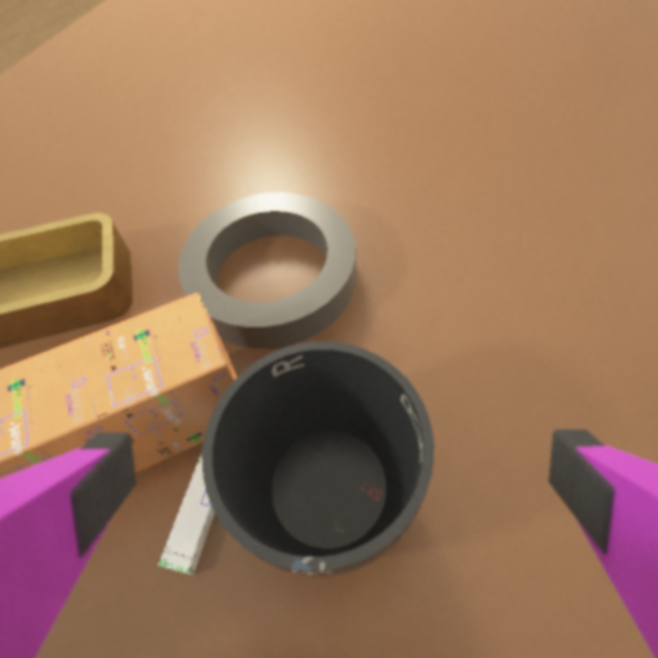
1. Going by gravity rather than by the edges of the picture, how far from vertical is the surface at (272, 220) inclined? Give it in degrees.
0°.
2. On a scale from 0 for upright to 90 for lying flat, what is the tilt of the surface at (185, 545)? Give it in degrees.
90°.
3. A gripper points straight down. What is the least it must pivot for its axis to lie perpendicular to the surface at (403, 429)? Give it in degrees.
82°.
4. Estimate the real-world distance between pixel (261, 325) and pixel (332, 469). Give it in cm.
8.6 cm.
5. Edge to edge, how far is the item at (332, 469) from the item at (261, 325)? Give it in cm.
4.6 cm.
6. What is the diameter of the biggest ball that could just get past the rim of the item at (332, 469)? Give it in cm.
8.0 cm.
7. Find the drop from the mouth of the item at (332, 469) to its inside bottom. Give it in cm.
6.2 cm.
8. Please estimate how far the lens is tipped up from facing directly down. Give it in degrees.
33°.
